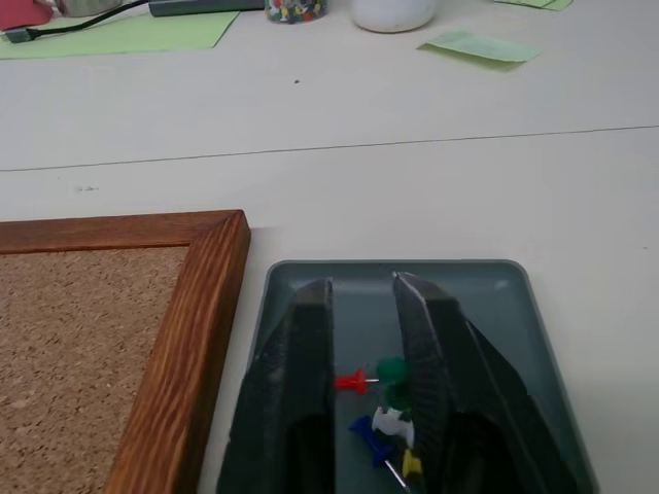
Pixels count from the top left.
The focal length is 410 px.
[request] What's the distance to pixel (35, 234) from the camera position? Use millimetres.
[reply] about 178 mm
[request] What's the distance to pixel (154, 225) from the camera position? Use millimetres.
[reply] about 175 mm
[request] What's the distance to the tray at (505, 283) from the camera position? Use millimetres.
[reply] about 148 mm
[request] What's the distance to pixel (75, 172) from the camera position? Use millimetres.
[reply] about 224 mm
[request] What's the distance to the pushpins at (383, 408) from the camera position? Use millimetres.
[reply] about 122 mm
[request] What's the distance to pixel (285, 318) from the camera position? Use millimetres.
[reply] about 76 mm
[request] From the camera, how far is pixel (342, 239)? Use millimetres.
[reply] about 177 mm
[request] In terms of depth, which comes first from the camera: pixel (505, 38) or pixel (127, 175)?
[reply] pixel (127, 175)
